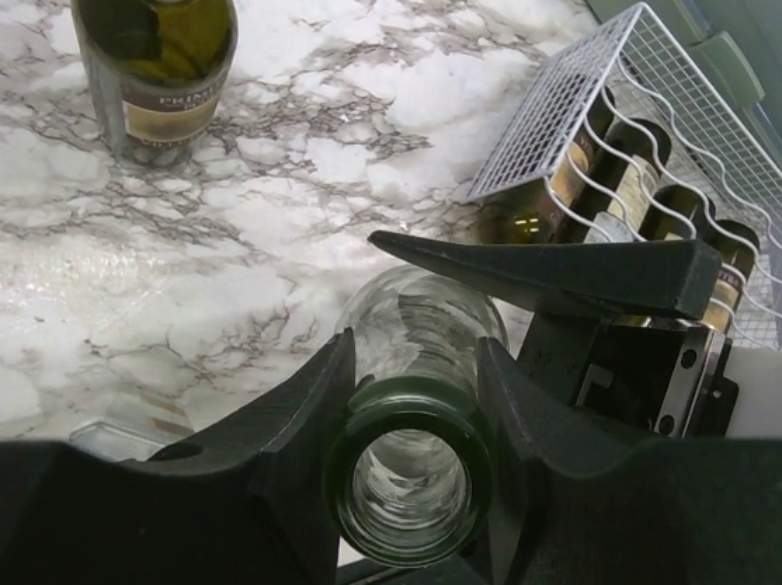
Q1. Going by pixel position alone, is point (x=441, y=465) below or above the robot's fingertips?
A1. below

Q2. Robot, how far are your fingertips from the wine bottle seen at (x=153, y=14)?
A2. 20.6 centimetres

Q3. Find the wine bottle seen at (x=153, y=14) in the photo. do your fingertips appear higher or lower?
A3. lower

